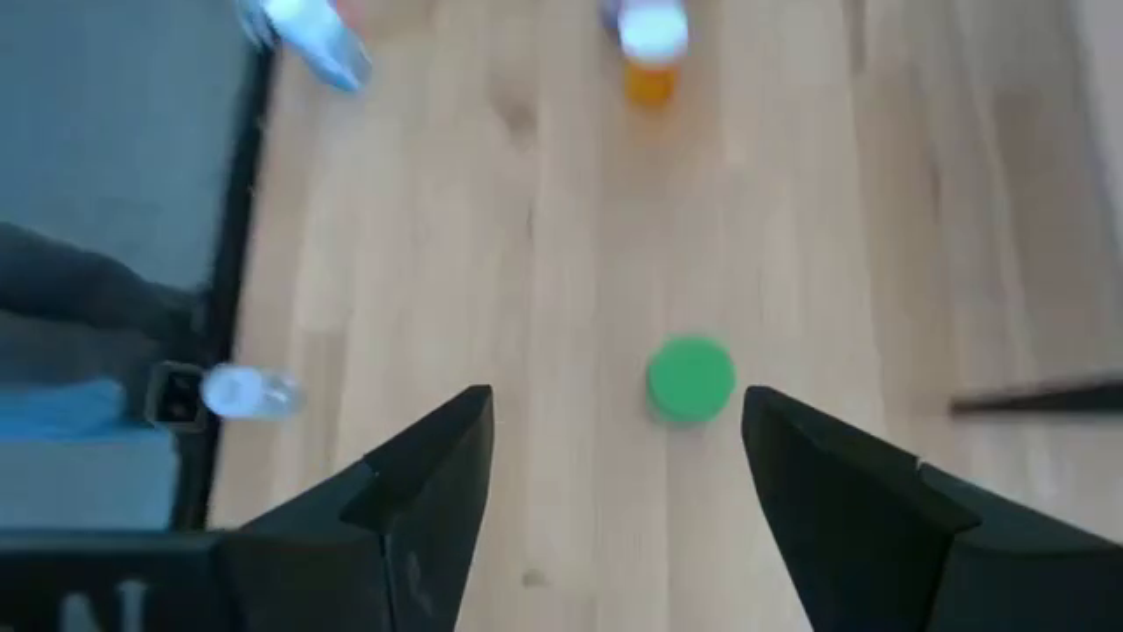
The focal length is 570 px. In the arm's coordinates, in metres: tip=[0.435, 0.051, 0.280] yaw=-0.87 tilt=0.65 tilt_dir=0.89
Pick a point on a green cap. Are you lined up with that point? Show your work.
Green cap: pixel (692, 376)
Where the gripper would land if lowered straight down: (635, 452)
Error right in the image ≈ 0.032 m
Error up in the image ≈ 0.037 m
Image right, in the arm's axes = (cos(yaw), sin(yaw)) = (cos(-0.87), sin(-0.87)) = (0.645, -0.764)
Image up, in the arm's axes = (-sin(yaw), cos(yaw)) = (0.764, 0.645)
Move = error right × image right + error up × image up = 0.032 × (0.645, -0.764) + 0.037 × (0.764, 0.645) = (0.049, -0.001) m
Goal = tip + move = (0.435, 0.051) + (0.049, -0.001) = (0.484, 0.050) m
Distance to move = √(0.049² + (-0.001)²) = 0.049 m
Lined up (within 0.02 m)? 0.049 ≥ 0.02, so no
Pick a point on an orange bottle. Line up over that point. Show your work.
Orange bottle: pixel (660, 58)
Where the gripper would land if lowered straight down: (635, 452)
Error right in the image ≈ 0.027 m
Error up in the image ≈ 0.257 m
Image right, in the arm's axes = (cos(yaw), sin(yaw)) = (cos(-0.87), sin(-0.87)) = (0.645, -0.764)
Image up, in the arm's axes = (-sin(yaw), cos(yaw)) = (0.764, 0.645)
Move = error right × image right + error up × image up = 0.027 × (0.645, -0.764) + 0.257 × (0.764, 0.645) = (0.214, 0.145) m
Goal = tip + move = (0.435, 0.051) + (0.214, 0.145) = (0.649, 0.196) m
Distance to move = √(0.214² + 0.145²) = 0.258 m
Already lined up (within 0.02 m)? 0.258 ≥ 0.02, so no
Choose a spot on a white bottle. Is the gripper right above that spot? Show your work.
White bottle: pixel (251, 394)
Where the gripper would land if lowered straight down: (635, 452)
Error right in the image ≈ -0.246 m
Error up in the image ≈ 0.035 m
Image right, in the arm's axes = (cos(yaw), sin(yaw)) = (cos(-0.87), sin(-0.87)) = (0.645, -0.764)
Image up, in the arm's axes = (-sin(yaw), cos(yaw)) = (0.764, 0.645)
Move = error right × image right + error up × image up = -0.246 × (0.645, -0.764) + 0.035 × (0.764, 0.645) = (-0.132, 0.211) m
Goal = tip + move = (0.435, 0.051) + (-0.132, 0.211) = (0.303, 0.262) m
Distance to move = √((-0.132)² + 0.211²) = 0.249 m
Lined up (within 0.02 m)? 0.249 ≥ 0.02, so no
